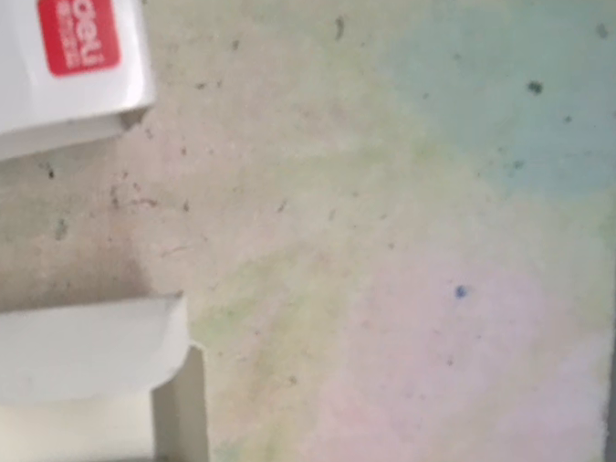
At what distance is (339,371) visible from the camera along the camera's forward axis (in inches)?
3.91

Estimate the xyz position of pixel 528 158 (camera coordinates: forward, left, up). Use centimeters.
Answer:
(11.1, -3.1, 0.9)

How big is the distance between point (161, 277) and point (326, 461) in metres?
0.038

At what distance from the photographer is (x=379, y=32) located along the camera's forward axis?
4.01 inches

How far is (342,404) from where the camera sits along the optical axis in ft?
0.326

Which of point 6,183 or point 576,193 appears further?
point 576,193

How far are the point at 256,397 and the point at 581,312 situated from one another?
0.176ft

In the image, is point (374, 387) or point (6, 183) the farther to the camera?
point (374, 387)

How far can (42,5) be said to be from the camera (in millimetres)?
70

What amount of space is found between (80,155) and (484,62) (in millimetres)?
61

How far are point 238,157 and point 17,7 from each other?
0.037m

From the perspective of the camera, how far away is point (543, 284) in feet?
0.367

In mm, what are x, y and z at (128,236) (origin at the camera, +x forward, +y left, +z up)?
(87, 26, -1)

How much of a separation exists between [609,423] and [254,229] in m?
0.066

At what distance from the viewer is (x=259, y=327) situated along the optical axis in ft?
0.310

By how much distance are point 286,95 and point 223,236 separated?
21mm

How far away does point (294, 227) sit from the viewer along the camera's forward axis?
0.097 metres

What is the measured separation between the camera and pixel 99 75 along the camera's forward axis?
7.2 centimetres

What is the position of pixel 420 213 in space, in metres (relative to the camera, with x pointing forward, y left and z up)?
(0.104, -0.015, 0.002)

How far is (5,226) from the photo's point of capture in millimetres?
81

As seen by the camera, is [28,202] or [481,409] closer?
[28,202]
